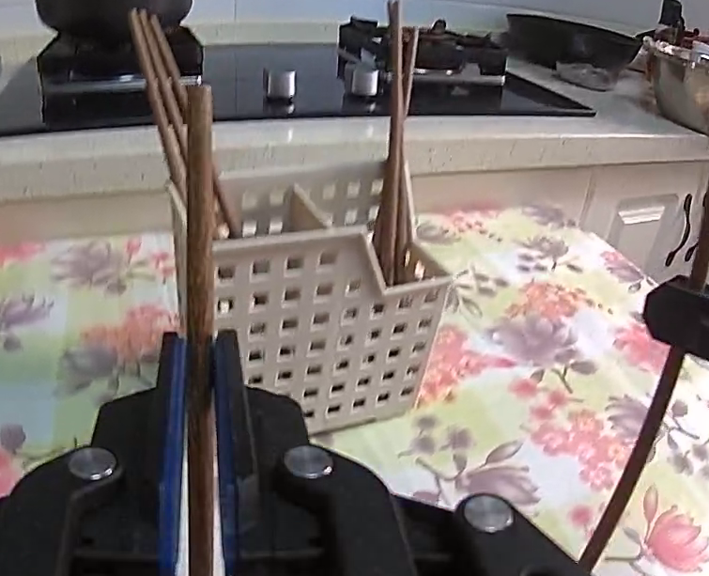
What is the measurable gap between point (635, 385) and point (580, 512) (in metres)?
0.146

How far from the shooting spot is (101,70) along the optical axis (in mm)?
636

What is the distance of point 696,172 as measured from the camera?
83.5cm

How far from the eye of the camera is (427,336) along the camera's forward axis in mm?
347

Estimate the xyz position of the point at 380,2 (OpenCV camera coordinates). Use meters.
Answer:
(0.077, -0.569, 1.082)

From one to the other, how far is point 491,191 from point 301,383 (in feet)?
1.418

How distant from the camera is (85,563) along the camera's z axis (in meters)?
0.060

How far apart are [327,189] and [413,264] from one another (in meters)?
0.071

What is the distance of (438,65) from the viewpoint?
80.5cm

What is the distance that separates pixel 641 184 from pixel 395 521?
861 mm

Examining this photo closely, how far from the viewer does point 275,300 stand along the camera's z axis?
0.282 metres

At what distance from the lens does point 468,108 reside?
70.4 centimetres

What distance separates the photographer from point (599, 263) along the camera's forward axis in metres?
0.599

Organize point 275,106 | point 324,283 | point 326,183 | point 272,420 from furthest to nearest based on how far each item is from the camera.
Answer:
1. point 275,106
2. point 326,183
3. point 324,283
4. point 272,420

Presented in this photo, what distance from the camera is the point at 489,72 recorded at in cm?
83.0

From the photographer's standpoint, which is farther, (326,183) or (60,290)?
(60,290)

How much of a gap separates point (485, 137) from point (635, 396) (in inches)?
12.67

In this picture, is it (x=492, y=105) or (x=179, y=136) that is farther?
(x=492, y=105)

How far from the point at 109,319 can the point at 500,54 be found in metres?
0.678

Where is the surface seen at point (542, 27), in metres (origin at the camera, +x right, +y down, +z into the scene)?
(0.402, -0.490, 1.038)

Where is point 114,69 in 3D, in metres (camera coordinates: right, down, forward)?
(-0.294, -0.274, 0.643)

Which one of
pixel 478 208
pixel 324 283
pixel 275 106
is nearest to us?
pixel 324 283
